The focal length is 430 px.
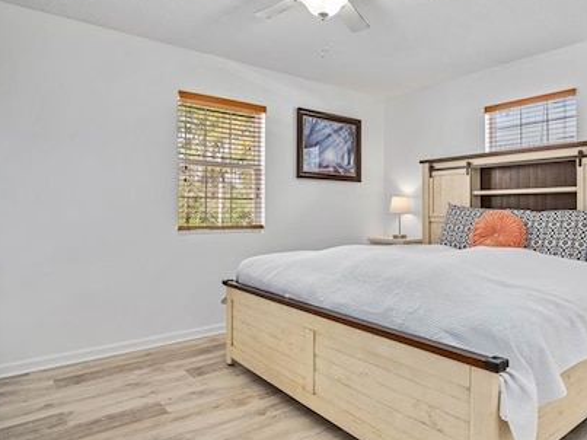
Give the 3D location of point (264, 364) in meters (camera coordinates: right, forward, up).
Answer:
(-0.17, 2.69, -0.89)

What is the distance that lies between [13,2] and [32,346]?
2.32m

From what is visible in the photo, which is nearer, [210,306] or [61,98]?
[61,98]

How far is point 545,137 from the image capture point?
3646mm

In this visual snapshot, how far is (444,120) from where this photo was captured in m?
4.48

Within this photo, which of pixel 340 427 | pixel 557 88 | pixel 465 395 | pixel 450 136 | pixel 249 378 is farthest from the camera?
pixel 450 136

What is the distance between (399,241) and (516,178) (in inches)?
50.8

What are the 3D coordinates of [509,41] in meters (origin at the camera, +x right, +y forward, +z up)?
(1.76, 3.36, 1.45)

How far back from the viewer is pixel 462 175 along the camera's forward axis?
3.96 m

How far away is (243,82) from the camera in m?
4.12

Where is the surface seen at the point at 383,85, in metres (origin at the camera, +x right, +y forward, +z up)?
(1.01, 4.68, 1.48)

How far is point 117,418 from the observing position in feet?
7.87

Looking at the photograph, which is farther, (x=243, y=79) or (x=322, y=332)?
(x=243, y=79)

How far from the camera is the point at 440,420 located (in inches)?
61.0

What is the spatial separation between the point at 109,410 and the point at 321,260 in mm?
1428

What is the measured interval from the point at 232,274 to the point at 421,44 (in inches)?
103

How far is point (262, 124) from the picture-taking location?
4.27m

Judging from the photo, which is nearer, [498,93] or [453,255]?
[453,255]

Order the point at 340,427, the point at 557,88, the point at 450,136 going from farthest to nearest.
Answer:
the point at 450,136
the point at 557,88
the point at 340,427

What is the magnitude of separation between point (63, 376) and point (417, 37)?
3.55 metres

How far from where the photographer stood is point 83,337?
338 cm

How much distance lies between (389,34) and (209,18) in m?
1.36

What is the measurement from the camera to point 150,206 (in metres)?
3.66
